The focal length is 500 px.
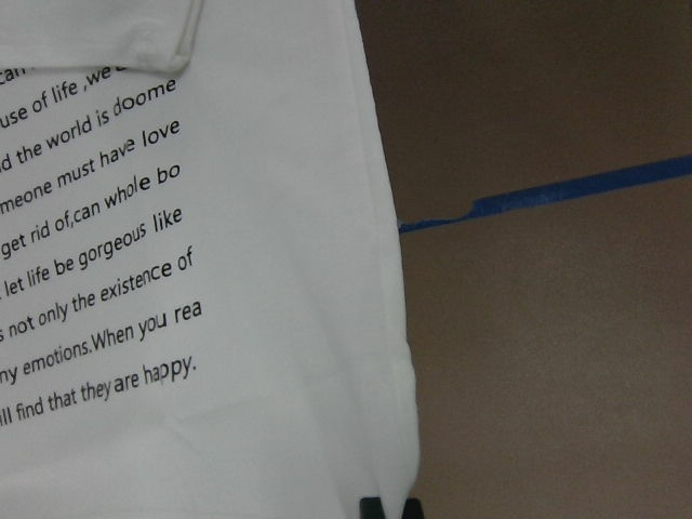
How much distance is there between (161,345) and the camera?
8.46 inches

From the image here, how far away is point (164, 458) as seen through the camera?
21.1 centimetres

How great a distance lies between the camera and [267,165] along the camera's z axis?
8.04 inches

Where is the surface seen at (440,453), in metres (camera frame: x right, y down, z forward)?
(0.053, 0.112, 0.287)

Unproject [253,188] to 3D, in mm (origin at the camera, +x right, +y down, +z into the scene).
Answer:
(-39, -28, 205)

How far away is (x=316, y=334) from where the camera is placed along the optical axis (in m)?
0.19

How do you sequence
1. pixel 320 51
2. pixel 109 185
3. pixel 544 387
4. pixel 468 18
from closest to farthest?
pixel 320 51 → pixel 109 185 → pixel 468 18 → pixel 544 387

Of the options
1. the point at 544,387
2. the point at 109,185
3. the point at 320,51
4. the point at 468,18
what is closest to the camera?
the point at 320,51

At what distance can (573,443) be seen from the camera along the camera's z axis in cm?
27.2

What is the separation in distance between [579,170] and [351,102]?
5.19 inches

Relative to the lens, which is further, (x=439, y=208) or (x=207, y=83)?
(x=439, y=208)

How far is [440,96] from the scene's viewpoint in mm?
257

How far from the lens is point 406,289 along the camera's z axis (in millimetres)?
281

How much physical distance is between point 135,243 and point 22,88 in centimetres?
9.7

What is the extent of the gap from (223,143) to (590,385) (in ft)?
0.73

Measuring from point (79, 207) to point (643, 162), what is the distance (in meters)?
0.27

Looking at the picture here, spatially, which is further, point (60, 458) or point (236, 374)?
point (60, 458)

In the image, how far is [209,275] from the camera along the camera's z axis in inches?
8.29

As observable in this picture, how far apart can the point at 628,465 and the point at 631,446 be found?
11mm

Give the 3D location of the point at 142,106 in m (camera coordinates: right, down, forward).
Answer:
(-0.091, -0.067, 0.222)

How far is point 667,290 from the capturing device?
0.26 metres

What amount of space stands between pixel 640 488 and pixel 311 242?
23.0 centimetres

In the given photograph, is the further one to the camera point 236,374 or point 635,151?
point 635,151
